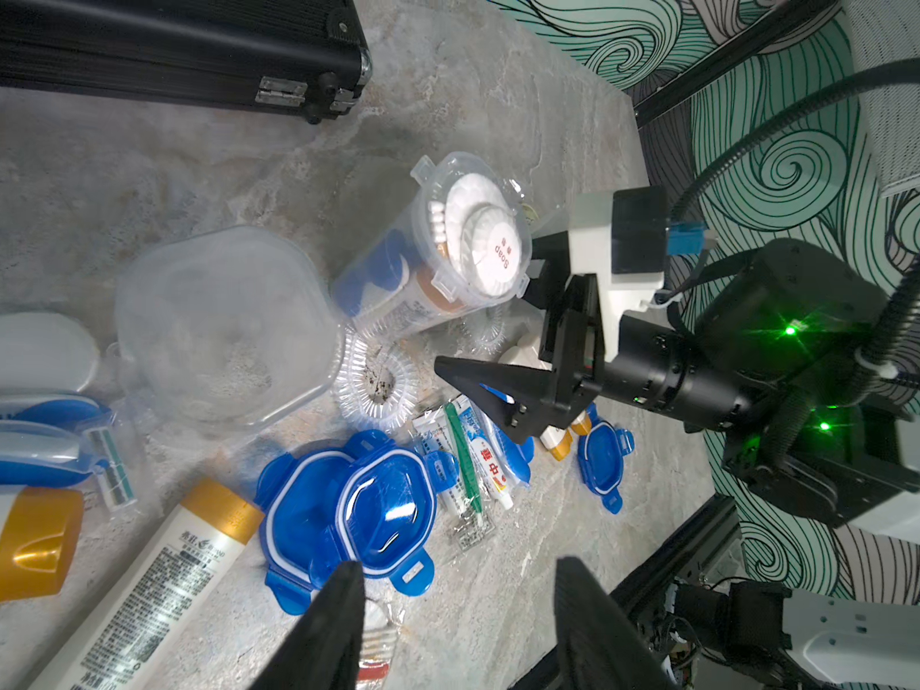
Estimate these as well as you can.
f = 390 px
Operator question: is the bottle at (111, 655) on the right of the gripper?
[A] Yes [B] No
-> [B]
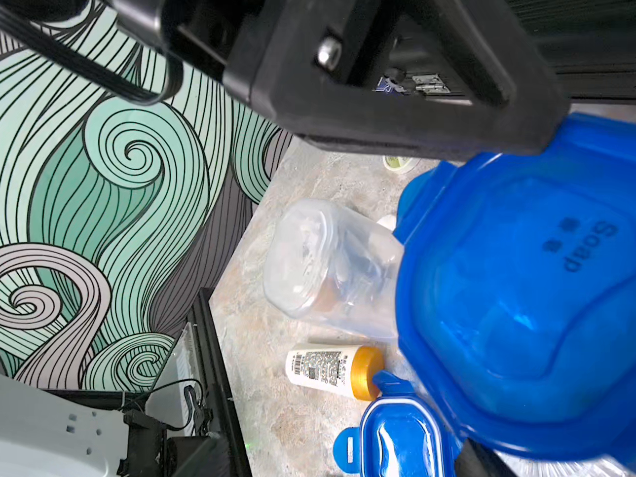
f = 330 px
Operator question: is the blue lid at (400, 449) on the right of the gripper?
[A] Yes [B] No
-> [A]
